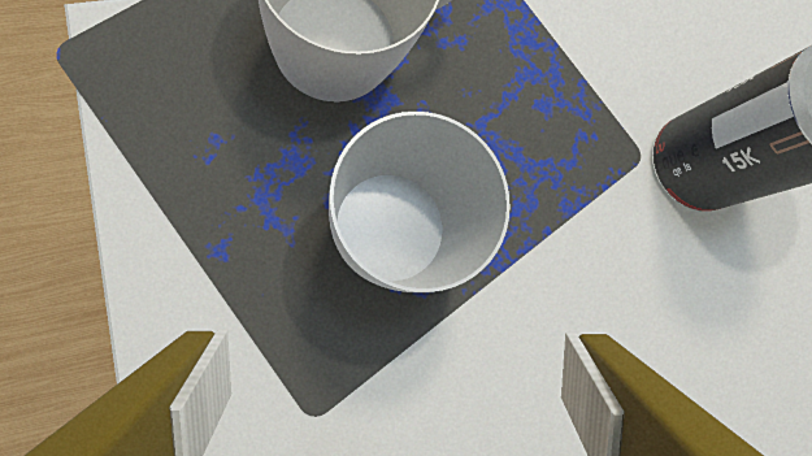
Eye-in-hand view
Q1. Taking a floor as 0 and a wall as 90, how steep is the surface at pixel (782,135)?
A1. ~90°.

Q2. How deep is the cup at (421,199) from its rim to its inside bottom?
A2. ~8.1 cm.

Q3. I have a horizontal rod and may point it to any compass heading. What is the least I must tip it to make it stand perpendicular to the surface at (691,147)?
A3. ~0°.

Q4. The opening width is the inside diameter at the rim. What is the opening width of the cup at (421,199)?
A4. ~8.2 cm.

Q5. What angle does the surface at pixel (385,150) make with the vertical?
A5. ~8°.

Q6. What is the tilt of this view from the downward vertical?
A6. ~15°.

